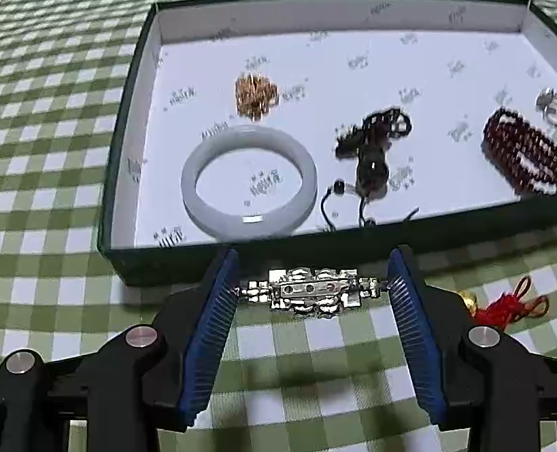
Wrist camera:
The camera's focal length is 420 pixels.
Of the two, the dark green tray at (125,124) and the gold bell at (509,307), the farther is the dark green tray.
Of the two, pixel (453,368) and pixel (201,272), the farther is pixel (201,272).
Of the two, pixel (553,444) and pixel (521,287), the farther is pixel (521,287).
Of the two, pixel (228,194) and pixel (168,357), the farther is pixel (228,194).
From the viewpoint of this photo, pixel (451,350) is 0.078 m away.
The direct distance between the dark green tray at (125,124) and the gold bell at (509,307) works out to 0.205 m.
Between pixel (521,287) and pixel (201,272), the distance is 0.151 m.
